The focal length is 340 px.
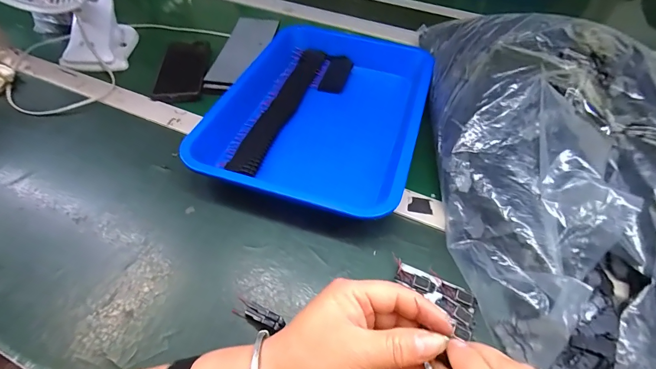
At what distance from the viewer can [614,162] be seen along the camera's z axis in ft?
1.208

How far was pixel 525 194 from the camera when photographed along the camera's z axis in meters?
0.330

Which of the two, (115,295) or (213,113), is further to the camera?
(213,113)

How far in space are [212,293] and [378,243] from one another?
18.2 centimetres

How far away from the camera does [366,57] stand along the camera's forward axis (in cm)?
60.4

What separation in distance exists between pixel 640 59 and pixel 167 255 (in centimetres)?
60.2

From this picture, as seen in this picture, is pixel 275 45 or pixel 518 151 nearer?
pixel 518 151

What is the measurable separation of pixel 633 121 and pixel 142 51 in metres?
0.739

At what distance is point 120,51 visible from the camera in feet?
1.939

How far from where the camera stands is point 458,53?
481 mm

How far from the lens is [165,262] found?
35.8 cm

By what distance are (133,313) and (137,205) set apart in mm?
134

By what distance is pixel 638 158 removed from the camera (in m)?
0.350

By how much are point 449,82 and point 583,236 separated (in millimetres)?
261

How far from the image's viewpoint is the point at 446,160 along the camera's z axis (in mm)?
392

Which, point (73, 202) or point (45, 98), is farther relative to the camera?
point (45, 98)

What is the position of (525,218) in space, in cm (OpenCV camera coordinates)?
(18.5, 3.1, 31.7)

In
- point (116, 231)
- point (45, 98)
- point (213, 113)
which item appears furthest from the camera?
point (45, 98)

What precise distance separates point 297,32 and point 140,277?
1.491ft

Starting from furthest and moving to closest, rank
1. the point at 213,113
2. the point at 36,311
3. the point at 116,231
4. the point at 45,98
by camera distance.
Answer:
the point at 45,98 → the point at 213,113 → the point at 116,231 → the point at 36,311

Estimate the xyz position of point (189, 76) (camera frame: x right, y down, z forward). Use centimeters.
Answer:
(-22.8, -17.8, 55.7)

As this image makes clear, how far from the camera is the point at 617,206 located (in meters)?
0.258

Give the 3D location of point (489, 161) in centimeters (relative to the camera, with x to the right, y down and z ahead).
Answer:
(17.3, -2.4, 36.2)
